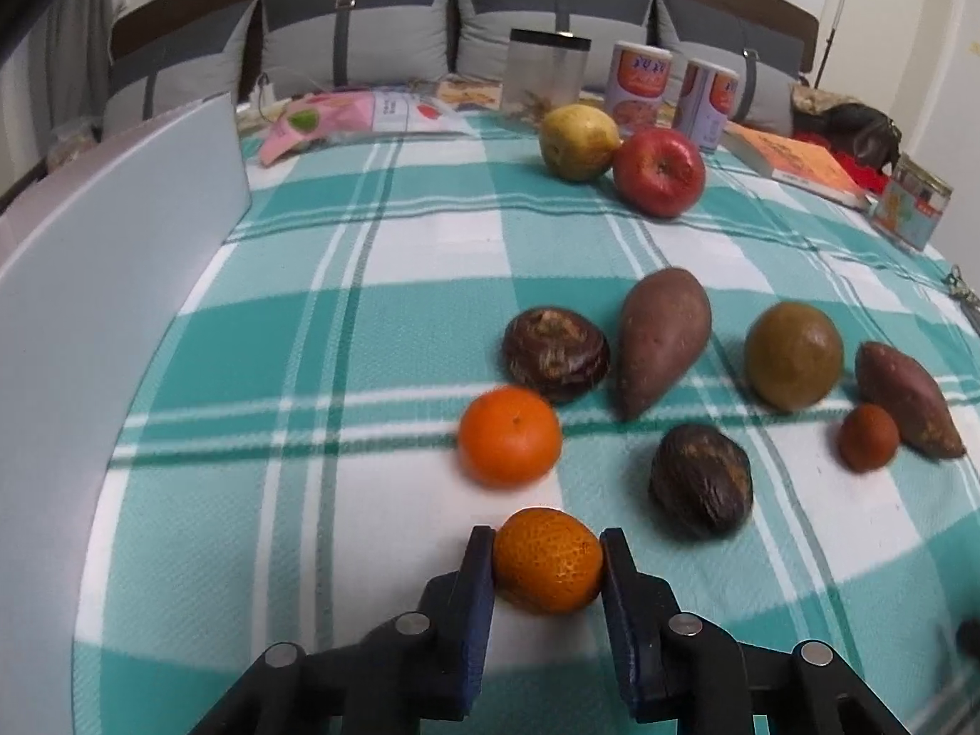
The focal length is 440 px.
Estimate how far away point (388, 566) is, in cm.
12.5
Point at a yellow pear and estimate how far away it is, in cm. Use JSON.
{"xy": [576, 142], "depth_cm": 26.7}
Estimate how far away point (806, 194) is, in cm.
42.6
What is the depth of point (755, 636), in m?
0.121
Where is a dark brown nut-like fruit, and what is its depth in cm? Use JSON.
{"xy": [700, 480], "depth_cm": 12.4}
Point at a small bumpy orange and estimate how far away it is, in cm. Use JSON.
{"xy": [548, 561], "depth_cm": 10.2}
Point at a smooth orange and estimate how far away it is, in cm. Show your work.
Pixel: (509, 435)
Edge pixels: (459, 454), (559, 420)
Apparent span = √((559 - 459)² + (454 - 420)²) = 106 px
Actual span ≈ 3.3 cm
Distance = focal length × actual span / apparent span = 440 × 3.3 / 106 = 13.7 cm
